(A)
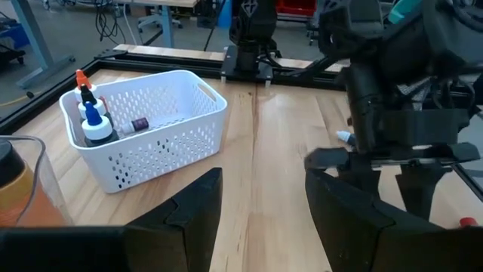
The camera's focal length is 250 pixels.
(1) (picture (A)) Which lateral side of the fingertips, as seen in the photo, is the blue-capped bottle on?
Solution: Left.
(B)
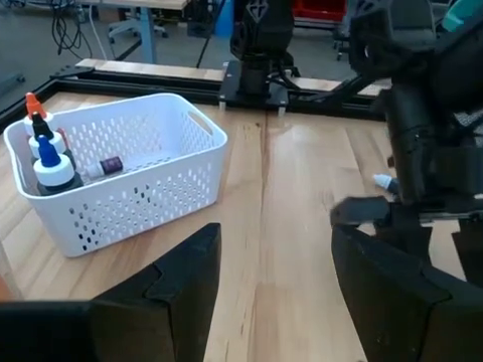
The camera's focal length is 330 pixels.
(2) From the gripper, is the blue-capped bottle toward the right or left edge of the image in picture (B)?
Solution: Left.
